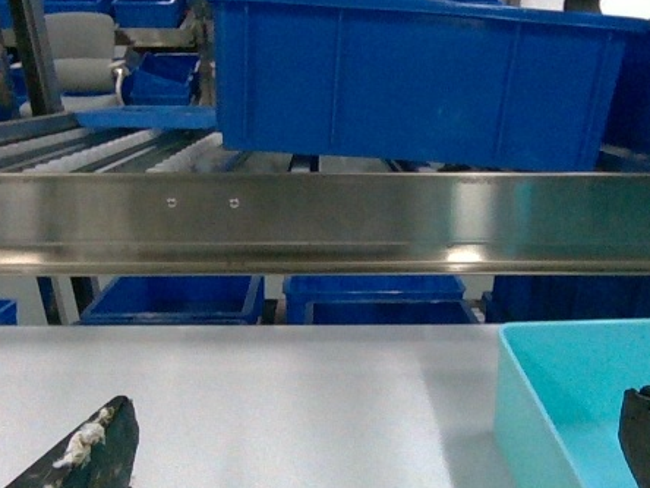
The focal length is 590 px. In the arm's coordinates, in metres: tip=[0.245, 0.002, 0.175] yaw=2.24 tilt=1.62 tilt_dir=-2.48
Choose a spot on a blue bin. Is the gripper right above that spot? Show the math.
Blue bin: at (555, 474)
Where the gripper would land: below the picture
Offset right in the picture ≈ 0.125 m
Offset up in the picture ≈ 0.179 m
Picture right, in the arm's axes = (cos(yaw), sin(yaw)) = (cos(2.24), sin(2.24)) = (-0.620, 0.784)
Picture up, in the arm's axes = (-sin(yaw), cos(yaw)) = (-0.784, -0.620)
Move = offset right × picture right + offset up × picture up = 0.125 × (-0.620, 0.784) + 0.179 × (-0.784, -0.620) = (-0.218, -0.013) m
Goal = tip + move = (0.245, 0.002) + (-0.218, -0.013) = (0.027, -0.011) m
Length of the move = √((-0.218)² + (-0.013)²) = 0.218 m
Lined up (within 0.02 m)? 0.218 ≥ 0.02, so no
